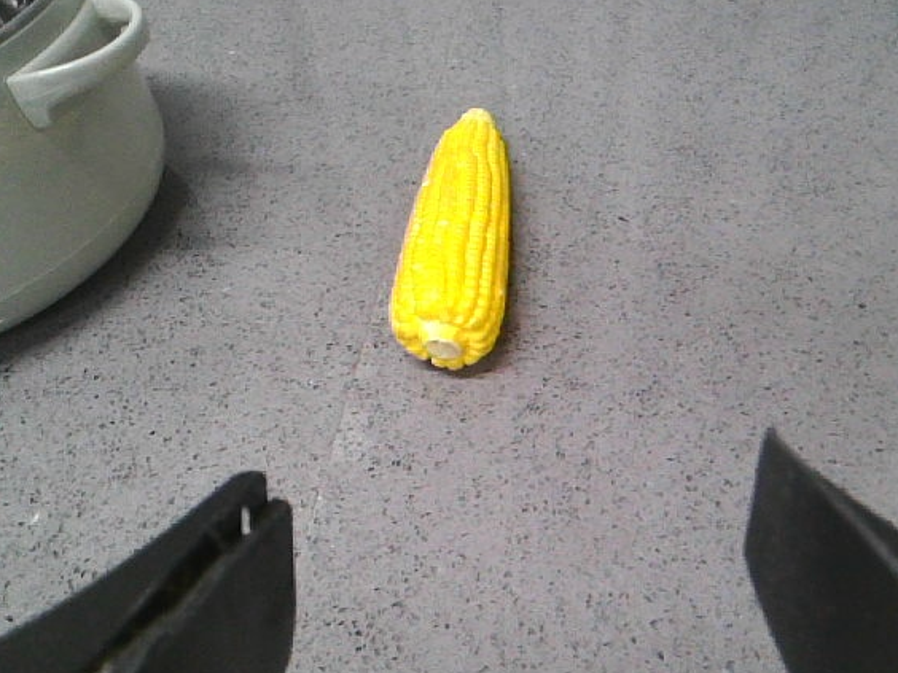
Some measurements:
By my estimate, the bright yellow husked corn cob is 33.6 cm from the camera.
The bright yellow husked corn cob is approximately 4.9 cm in width.
